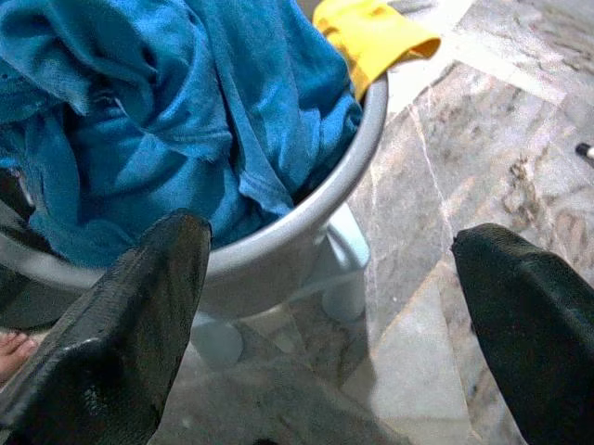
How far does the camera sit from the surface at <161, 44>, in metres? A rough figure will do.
0.20 metres
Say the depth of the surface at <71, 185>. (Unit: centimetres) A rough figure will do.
21 centimetres
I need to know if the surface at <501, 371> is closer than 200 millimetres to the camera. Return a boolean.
True
